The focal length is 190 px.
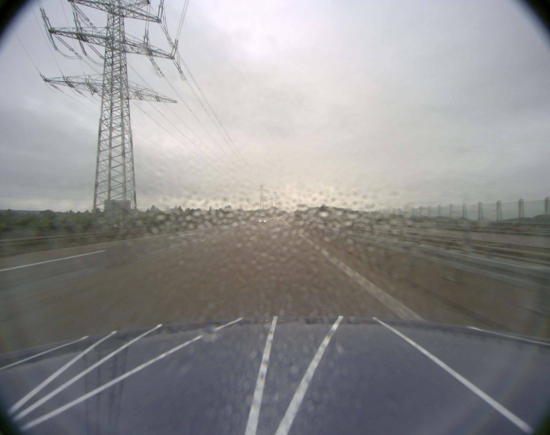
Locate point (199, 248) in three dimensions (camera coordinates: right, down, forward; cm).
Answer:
(-448, 167, 1132)

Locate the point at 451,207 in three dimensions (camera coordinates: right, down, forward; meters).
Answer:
(25.75, -1.75, 28.34)

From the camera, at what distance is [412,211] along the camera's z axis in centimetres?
3634

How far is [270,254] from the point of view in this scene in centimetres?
882

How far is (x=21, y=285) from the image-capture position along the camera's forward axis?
538 centimetres

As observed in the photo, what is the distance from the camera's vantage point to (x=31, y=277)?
6168 mm

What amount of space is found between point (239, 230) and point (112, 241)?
12441 millimetres

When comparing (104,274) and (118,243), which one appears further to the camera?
(118,243)

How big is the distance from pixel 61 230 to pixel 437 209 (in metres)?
44.4

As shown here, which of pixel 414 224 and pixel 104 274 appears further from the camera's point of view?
pixel 414 224

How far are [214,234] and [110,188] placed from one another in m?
47.4

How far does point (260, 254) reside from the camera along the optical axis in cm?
853

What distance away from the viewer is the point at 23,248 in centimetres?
1173

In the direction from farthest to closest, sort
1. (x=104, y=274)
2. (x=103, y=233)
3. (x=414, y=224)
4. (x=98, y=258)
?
(x=414, y=224) → (x=103, y=233) → (x=98, y=258) → (x=104, y=274)

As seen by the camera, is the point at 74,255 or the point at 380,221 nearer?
the point at 74,255

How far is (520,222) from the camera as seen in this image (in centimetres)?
2007

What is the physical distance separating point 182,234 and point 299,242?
49.8 ft

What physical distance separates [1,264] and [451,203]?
42.9 meters

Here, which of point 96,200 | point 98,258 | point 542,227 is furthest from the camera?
point 96,200

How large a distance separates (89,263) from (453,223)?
38606mm

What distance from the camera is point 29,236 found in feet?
39.2

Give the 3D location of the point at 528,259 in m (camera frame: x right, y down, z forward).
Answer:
(5.82, 0.92, 4.44)

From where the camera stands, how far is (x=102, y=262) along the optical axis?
827 cm
